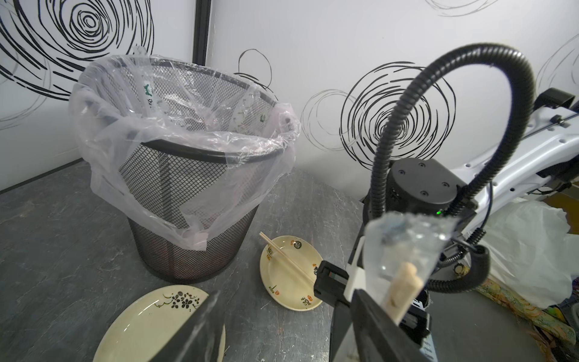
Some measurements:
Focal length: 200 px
1. Going 50 cm along the direction the fingers point: short of the small cream plate at <282, 291> still?
A: Yes B: No
B
2. What lateral correction lines the TCP up with the small cream plate at <282, 291>? I need it in centimeters.
left by 1.0 cm
